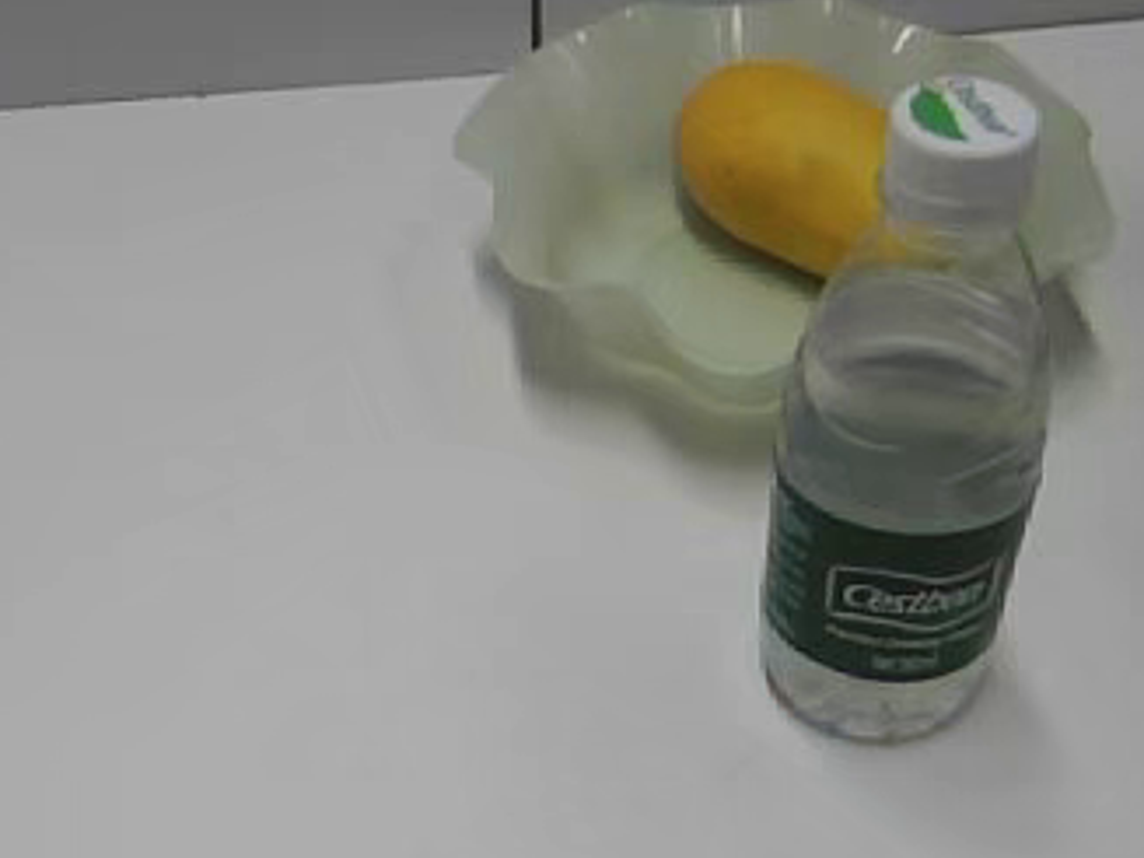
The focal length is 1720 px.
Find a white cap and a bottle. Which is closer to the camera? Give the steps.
White cap: pixel (963, 131), depth ≈ 34.4 cm
Bottle: pixel (907, 460), depth ≈ 38.5 cm
Compare the depths: 34.4 < 38.5
Answer: white cap
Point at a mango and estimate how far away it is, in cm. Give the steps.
Pixel: (774, 138)
Edge pixels: (743, 239), (818, 73)
Span in pixels = √((818 - 743)² + (239 - 73)²) = 182 px
Physical span ≈ 6.0 cm
Depth = focal length · physical span / span in pixels = 1720 · 6.0 / 182 = 56.7 cm
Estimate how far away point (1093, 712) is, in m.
0.462
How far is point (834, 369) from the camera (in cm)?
38.0
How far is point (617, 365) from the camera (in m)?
0.553
